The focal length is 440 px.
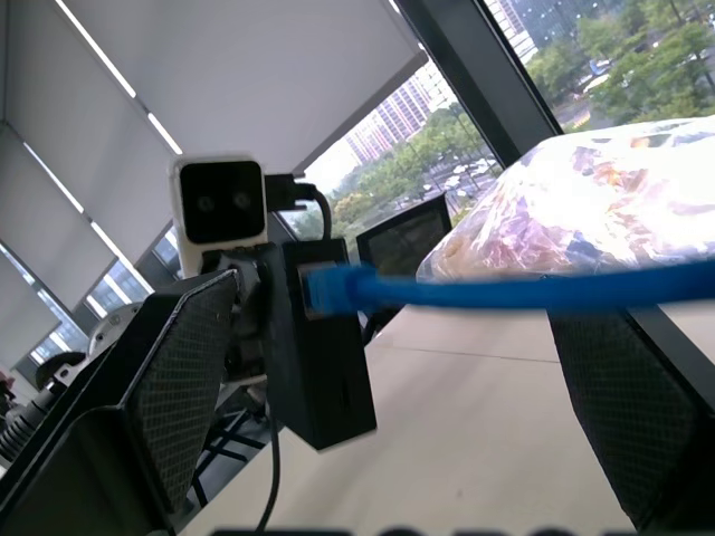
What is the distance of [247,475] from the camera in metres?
0.607

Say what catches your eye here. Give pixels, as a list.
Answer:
- cable [502,293]

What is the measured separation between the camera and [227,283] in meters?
0.095

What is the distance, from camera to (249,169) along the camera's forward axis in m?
0.219

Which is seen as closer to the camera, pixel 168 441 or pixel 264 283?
pixel 168 441

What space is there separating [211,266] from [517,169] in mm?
459

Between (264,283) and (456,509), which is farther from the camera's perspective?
(456,509)

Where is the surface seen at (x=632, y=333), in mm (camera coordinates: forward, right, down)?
(69, 45, 10)

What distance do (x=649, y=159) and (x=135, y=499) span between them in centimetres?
49.6

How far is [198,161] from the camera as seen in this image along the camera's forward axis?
0.209 m

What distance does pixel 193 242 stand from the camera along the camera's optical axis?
21.1cm

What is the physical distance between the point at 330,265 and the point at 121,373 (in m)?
0.074

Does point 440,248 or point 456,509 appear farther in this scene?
point 440,248

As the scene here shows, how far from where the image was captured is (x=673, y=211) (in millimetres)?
355

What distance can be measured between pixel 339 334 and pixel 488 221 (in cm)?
45.1

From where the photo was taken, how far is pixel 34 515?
0.053m

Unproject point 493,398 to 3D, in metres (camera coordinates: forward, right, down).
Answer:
(0.364, 0.117, 0.108)

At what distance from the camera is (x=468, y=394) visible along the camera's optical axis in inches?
15.43
